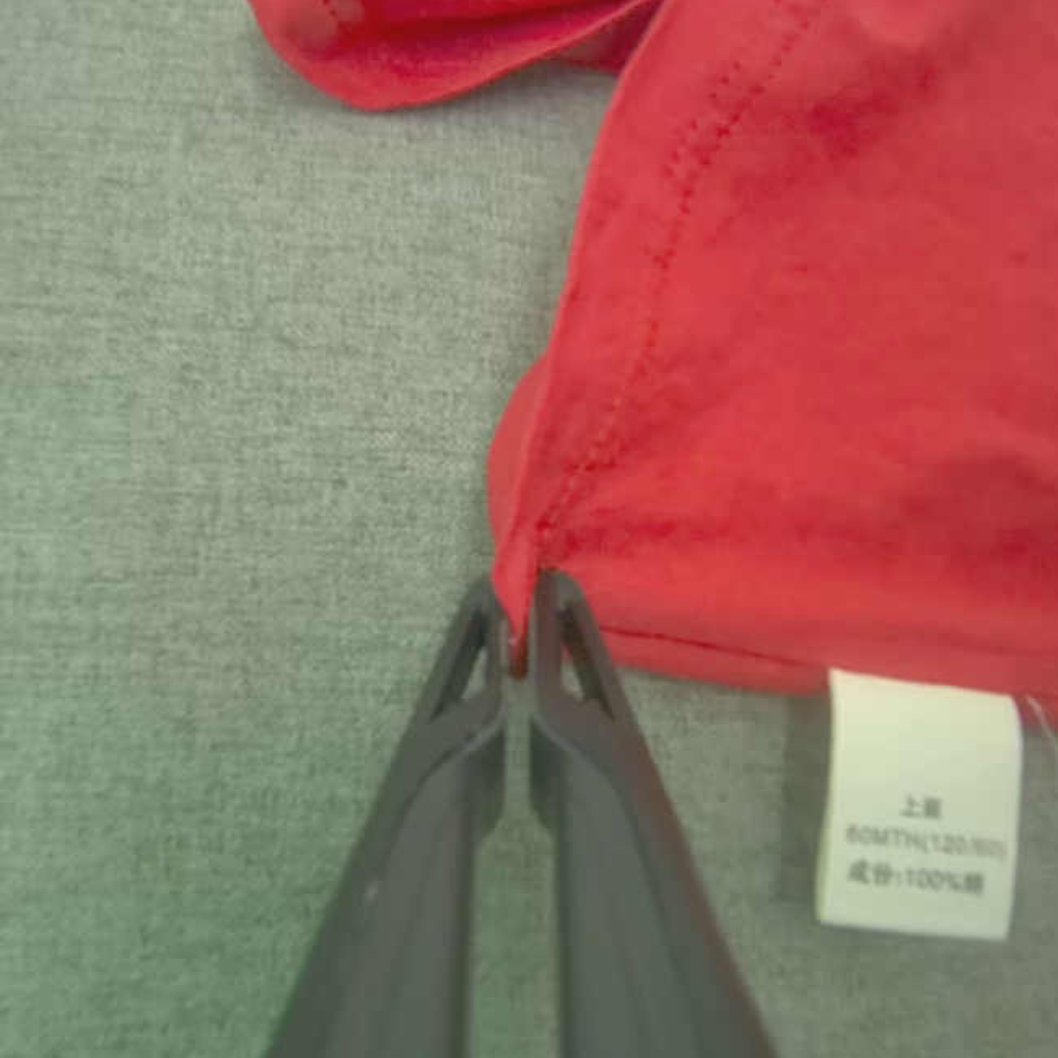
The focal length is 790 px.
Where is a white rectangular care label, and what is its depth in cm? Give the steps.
Location: (923, 796)
Edges: (912, 933), (929, 686)
Apparent size = sqrt((929 - 912)^2 + (933 - 686)^2) = 248 px
Actual size: about 3.5 cm
Depth = focal length * actual size / apparent size = 790 * 3.5 / 248 = 11.1 cm
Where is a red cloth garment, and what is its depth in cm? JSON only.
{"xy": [1032, 406], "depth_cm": 12.9}
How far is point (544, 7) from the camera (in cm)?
13.6
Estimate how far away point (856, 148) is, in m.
0.137
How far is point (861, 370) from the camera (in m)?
0.130
